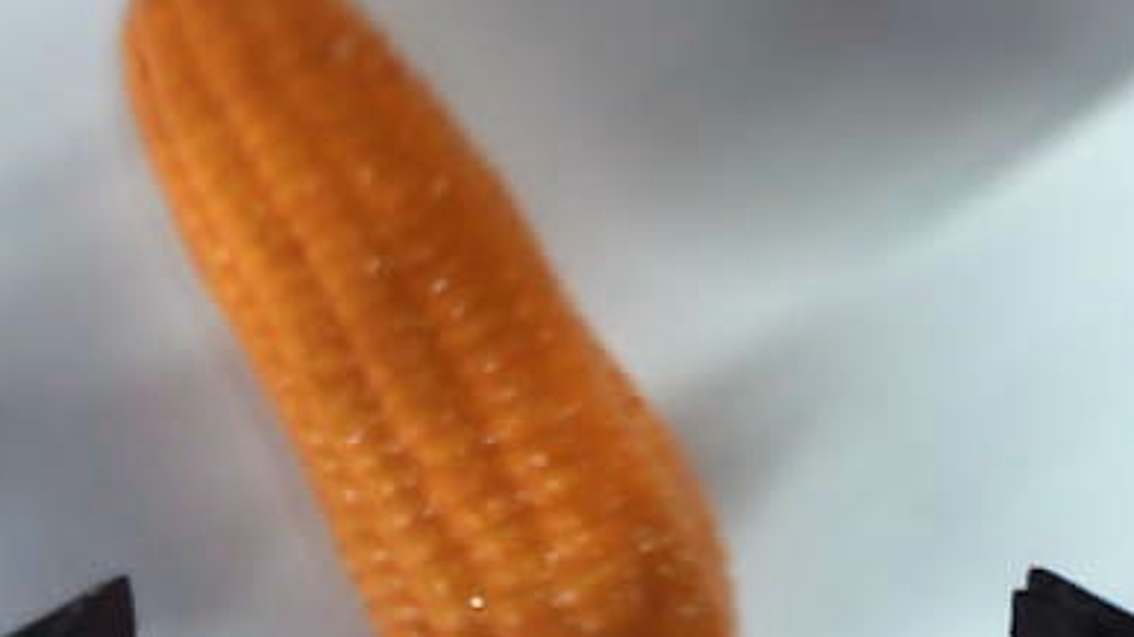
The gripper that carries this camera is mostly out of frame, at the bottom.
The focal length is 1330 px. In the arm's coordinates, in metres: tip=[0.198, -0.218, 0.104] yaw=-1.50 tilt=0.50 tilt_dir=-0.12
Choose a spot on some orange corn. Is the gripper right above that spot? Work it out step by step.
Orange corn: pixel (515, 512)
Going straight down, the gripper lands at: (563, 608)
Offset right in the image ≈ -0.005 m
Offset up in the image ≈ 0.010 m
Image right, in the arm's axes = (cos(yaw), sin(yaw)) = (cos(-1.50), sin(-1.50)) = (0.071, -0.997)
Image up, in the arm's axes = (-sin(yaw), cos(yaw)) = (0.997, 0.071)
Move = offset right × image right + offset up × image up = -0.005 × (0.071, -0.997) + 0.010 × (0.997, 0.071) = (0.010, 0.006) m
Goal = tip + move = (0.198, -0.218) + (0.010, 0.006) = (0.208, -0.212) m
Length of the move = √(0.010² + 0.006²) = 0.012 m
Lined up (within 0.02 m)? 0.012 < 0.02, so yes
